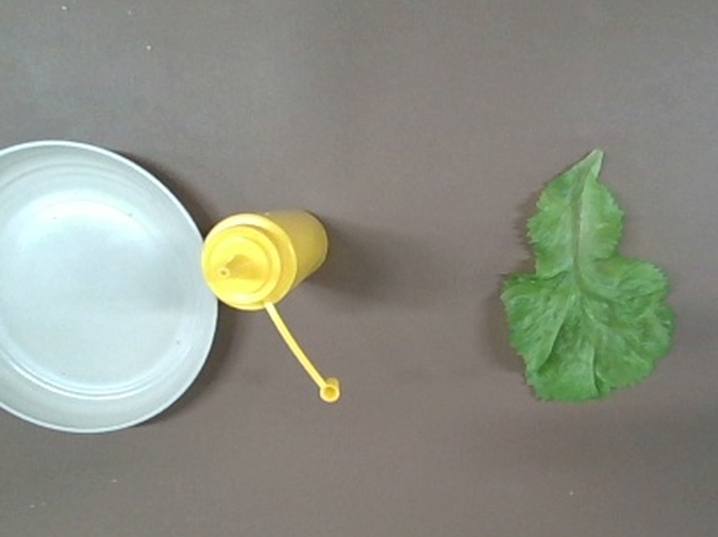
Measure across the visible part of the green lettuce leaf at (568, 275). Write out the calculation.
Actual span ~ 14.0 cm
Endpoints: (535, 211), (625, 385)
Span in pixels = sqrt((625 - 535)**2 + (385 - 211)**2) = 196 px
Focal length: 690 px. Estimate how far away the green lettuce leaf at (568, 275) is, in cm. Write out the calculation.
Distance from the camera = focal length * actual span / span in pixels = 690 * 14.0 / 196 = 49.3 cm
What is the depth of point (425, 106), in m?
0.451
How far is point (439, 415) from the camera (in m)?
0.499
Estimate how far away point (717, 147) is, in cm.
45.4
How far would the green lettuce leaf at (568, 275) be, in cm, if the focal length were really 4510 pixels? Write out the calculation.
Distance from the camera = focal length * actual span / span in pixels = 4510 * 14.0 / 196 = 322.1 cm
